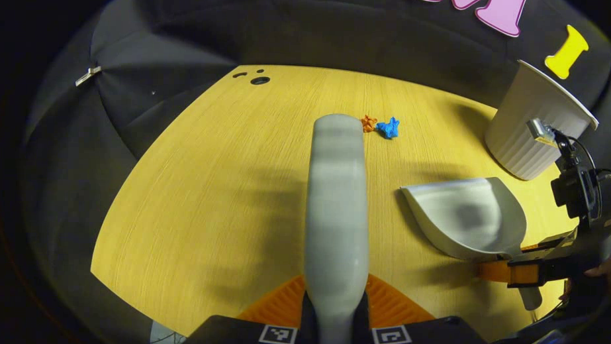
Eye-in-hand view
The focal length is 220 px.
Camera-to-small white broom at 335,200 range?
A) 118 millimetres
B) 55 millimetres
A
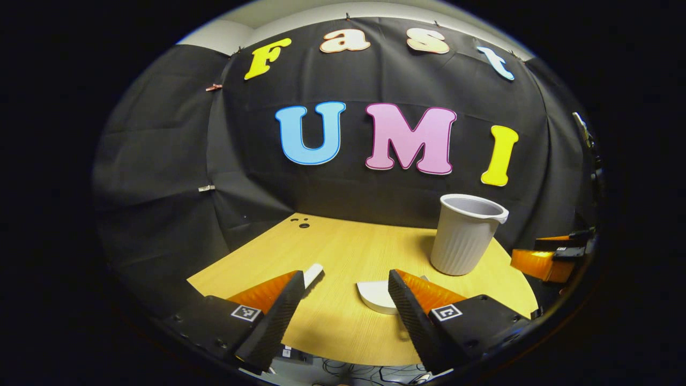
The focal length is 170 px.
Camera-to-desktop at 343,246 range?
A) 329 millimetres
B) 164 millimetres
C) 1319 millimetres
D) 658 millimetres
D
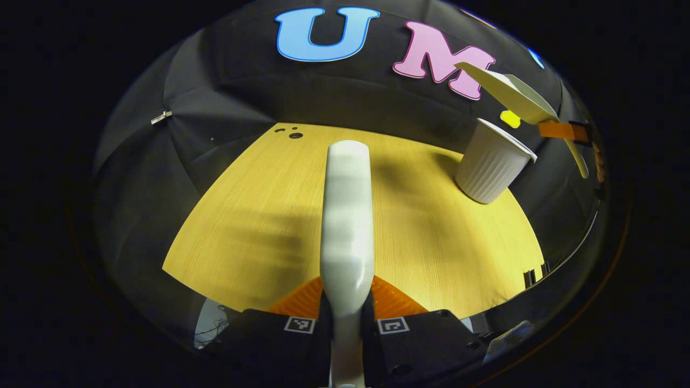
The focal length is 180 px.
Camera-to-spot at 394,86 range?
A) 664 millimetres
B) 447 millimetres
B
